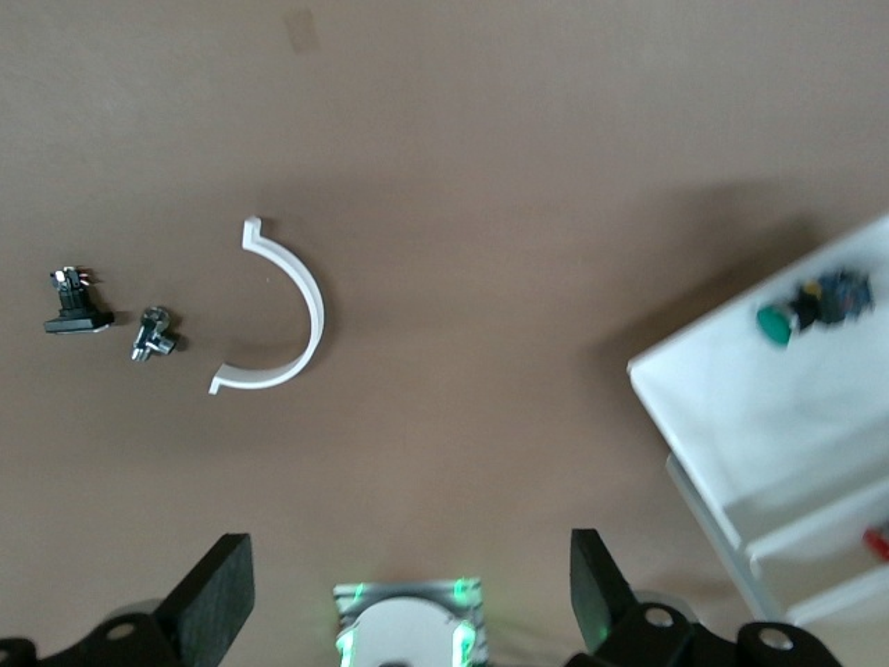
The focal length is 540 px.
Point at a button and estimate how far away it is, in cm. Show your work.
Pixel: (775, 323)
Edges: (761, 307), (789, 339)
Span in pixels = sqrt((789 - 761)**2 + (339 - 307)**2) = 43 px
Actual span ~ 3.5 cm
Distance = focal length * actual span / span in pixels = 540 * 3.5 / 43 = 44.0 cm
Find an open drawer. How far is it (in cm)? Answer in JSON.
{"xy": [750, 405], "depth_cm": 51.4}
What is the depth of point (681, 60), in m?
0.443
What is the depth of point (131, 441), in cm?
61.7
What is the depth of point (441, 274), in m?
0.526
